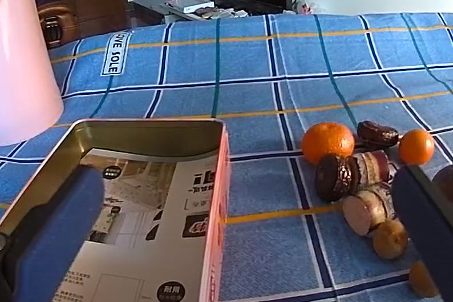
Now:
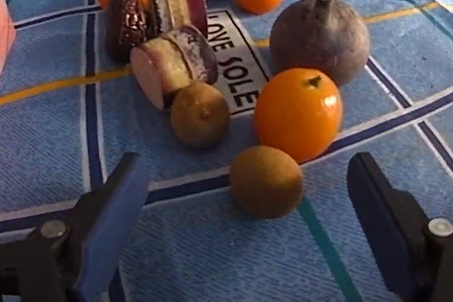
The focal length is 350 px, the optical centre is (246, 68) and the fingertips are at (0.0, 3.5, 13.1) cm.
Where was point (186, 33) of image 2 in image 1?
[384, 189]
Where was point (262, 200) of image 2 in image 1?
[426, 288]
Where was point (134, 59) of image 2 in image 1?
[347, 203]
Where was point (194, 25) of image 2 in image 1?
[382, 179]
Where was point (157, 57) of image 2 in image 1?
[369, 204]
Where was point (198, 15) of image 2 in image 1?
[382, 171]
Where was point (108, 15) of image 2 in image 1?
[317, 166]
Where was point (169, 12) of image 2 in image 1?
[367, 170]
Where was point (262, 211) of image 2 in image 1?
[425, 294]
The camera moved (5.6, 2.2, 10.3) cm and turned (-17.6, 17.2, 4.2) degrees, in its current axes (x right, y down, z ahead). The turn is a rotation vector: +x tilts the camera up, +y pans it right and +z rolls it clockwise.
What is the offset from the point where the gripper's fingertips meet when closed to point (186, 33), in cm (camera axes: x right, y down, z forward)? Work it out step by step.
In image 1: (384, 189)
Lens distortion: too large to triangulate
Estimated depth: about 15.7 cm
Right of the camera = (x - centre x) * depth / focal length = (186 - 246) * 15.7 / 350 = -2.7 cm
Down from the camera = (y - centre y) * depth / focal length = (33 - 68) * 15.7 / 350 = -1.6 cm
Offset = (right, down, depth) - fingertips = (-2.7, -1.6, 15.7) - (0.0, 3.5, 13.1) = (-2.7, -5.1, 2.6) cm
Between the fingers? no
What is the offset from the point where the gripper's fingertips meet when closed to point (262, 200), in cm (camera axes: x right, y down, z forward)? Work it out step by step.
In image 1: (426, 288)
Lens distortion: too large to triangulate
Estimated depth: about 11.3 cm
Right of the camera: about 0.5 cm
Down from the camera: about 4.5 cm
Offset = (right, down, depth) - fingertips = (0.5, 4.5, 11.3) - (0.0, 3.5, 13.1) = (0.5, 1.0, -1.8) cm
Between the fingers? yes
